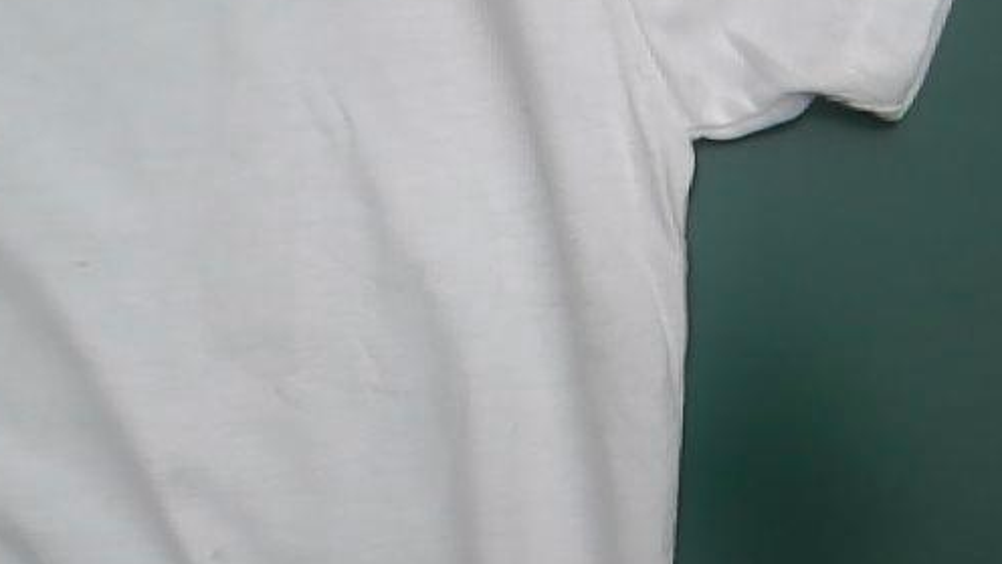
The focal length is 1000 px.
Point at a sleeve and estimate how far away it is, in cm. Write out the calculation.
Pixel: (746, 41)
Edge pixels: (653, 53), (932, 53)
Apparent size = 932 − 653 = 279 px
Physical size ≈ 7.4 cm
Depth = focal length × physical size ÷ apparent size = 1000 × 7.4 ÷ 279 = 26.5 cm
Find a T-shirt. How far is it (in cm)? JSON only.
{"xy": [328, 241], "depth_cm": 28.3}
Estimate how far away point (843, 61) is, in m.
0.267
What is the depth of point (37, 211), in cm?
29.6
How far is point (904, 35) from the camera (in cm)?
26.7
